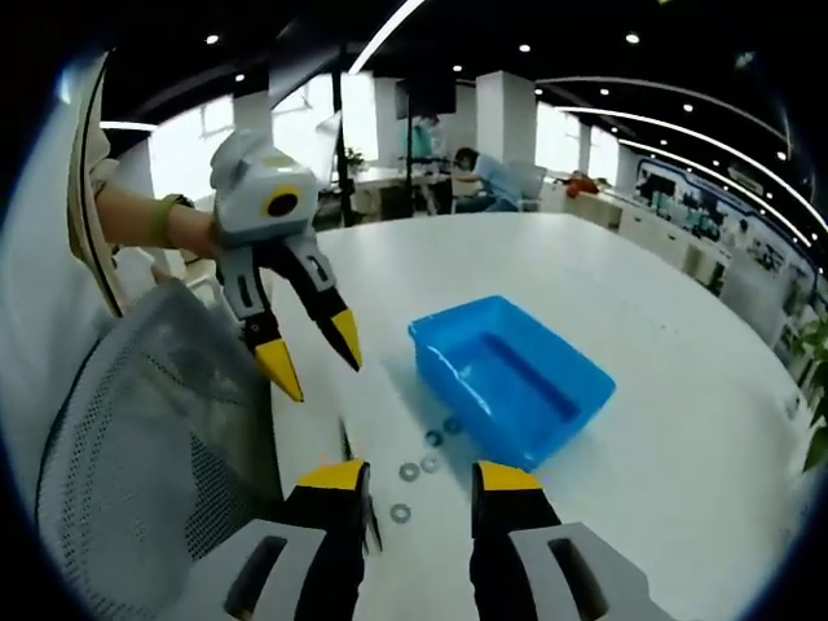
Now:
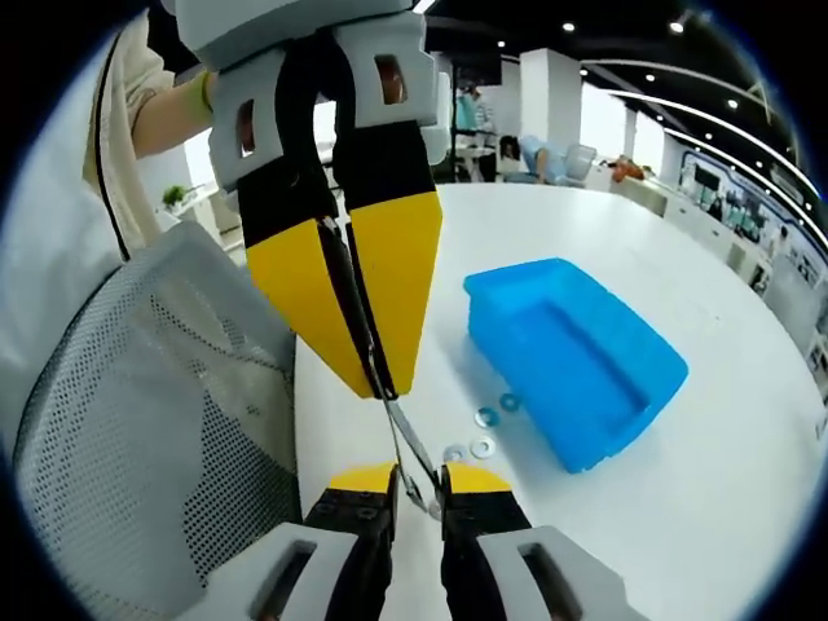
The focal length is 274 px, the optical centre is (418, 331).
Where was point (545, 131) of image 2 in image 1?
[500, 151]
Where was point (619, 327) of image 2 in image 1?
[550, 354]
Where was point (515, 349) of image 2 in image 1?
[452, 383]
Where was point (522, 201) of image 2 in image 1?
[471, 232]
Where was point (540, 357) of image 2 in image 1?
[479, 385]
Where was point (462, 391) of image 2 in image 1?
[412, 419]
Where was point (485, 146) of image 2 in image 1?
[441, 173]
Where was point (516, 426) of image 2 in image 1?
[459, 444]
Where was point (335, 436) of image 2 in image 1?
[310, 462]
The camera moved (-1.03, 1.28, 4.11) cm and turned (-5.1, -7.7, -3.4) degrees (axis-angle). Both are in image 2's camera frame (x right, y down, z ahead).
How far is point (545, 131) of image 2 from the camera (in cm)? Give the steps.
In image 1: (500, 151)
Lens distortion: too large to triangulate
Depth by eye ≈ 260.8 cm
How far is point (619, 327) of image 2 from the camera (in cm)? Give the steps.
In image 1: (550, 354)
Lens distortion: too large to triangulate
Depth by eye ≈ 18.9 cm
